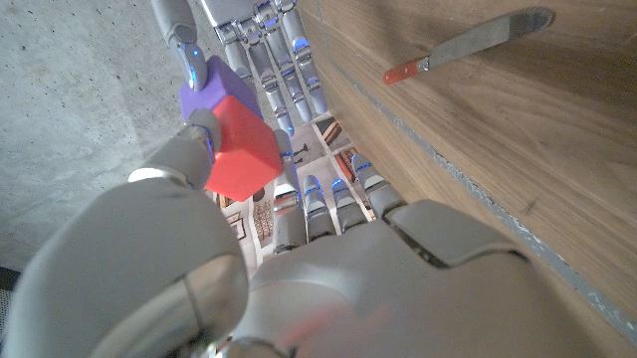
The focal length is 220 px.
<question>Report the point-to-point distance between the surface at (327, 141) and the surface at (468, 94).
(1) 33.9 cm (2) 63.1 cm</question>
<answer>2</answer>
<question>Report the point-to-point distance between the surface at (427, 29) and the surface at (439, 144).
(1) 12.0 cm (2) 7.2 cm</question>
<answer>1</answer>
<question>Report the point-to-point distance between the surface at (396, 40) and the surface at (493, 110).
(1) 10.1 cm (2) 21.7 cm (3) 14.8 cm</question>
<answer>3</answer>
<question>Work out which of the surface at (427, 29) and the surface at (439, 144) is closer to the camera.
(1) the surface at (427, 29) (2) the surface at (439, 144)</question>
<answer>1</answer>
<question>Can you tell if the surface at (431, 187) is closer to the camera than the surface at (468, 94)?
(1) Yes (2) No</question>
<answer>2</answer>
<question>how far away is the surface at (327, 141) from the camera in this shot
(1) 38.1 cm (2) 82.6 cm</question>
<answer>2</answer>
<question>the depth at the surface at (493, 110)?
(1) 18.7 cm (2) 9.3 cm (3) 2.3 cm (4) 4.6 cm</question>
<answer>1</answer>
